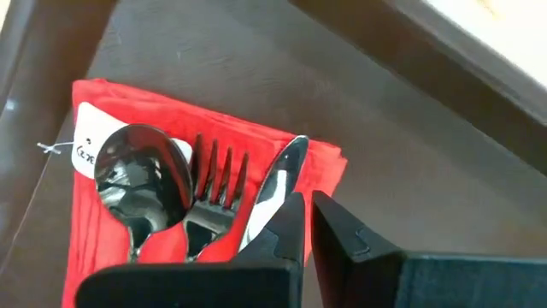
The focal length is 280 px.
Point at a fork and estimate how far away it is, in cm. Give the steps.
Location: (208, 222)
Endpoints: (195, 198), (239, 205)
Size in the image = sqrt((239 - 195)**2 + (205 - 198)**2) = 45 px
Real size ~ 2.1 cm
Distance from the camera = focal length * real size / size in the image = 280 * 2.1 / 45 = 13.1 cm
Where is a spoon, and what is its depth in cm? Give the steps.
Location: (143, 182)
Endpoints: (121, 129), (164, 228)
Size in the image = sqrt((164 - 121)**2 + (228 - 129)**2) = 108 px
Real size ~ 4.8 cm
Distance from the camera = focal length * real size / size in the image = 280 * 4.8 / 108 = 12.4 cm
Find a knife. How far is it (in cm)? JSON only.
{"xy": [278, 185], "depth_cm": 12.6}
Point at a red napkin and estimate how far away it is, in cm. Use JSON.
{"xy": [99, 240], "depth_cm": 13.8}
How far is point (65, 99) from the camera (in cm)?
13.2
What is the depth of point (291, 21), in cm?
11.8
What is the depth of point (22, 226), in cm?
15.0
